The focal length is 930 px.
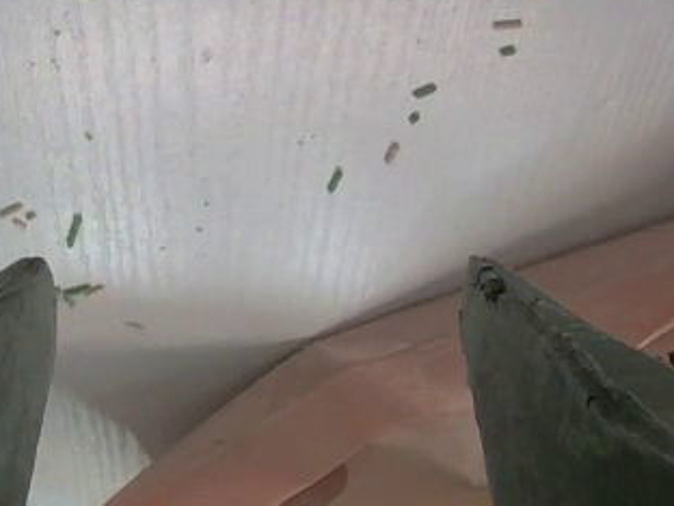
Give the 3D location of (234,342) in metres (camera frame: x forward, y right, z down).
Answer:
(0.291, -0.032, 0.027)

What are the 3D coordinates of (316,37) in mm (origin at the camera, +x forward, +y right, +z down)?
(216, -5, -51)

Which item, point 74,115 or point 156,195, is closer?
point 74,115

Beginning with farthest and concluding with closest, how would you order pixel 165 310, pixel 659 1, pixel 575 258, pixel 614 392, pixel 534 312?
1. pixel 575 258
2. pixel 165 310
3. pixel 659 1
4. pixel 534 312
5. pixel 614 392

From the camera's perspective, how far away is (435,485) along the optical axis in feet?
0.90

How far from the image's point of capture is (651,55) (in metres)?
0.25

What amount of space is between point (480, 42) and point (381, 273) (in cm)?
8.3

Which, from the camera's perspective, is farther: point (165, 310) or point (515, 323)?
point (165, 310)

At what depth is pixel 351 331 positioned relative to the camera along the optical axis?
0.30 metres

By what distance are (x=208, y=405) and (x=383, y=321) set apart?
0.213ft

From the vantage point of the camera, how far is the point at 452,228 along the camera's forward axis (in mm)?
281

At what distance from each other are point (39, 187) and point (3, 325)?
0.380 feet

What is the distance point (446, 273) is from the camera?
0.968 ft

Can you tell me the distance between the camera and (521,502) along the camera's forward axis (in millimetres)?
119

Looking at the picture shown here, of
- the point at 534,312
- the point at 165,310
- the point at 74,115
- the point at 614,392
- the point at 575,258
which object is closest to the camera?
the point at 614,392

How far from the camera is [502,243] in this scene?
0.29 m

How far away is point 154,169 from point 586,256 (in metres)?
0.14

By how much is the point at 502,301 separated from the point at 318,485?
0.16m

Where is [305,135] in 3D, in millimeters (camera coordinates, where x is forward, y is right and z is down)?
(237, -8, -30)

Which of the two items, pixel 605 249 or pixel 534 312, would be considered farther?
pixel 605 249

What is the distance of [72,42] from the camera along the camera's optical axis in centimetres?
19.9

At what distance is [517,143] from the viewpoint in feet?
0.86

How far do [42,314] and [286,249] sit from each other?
0.13 metres
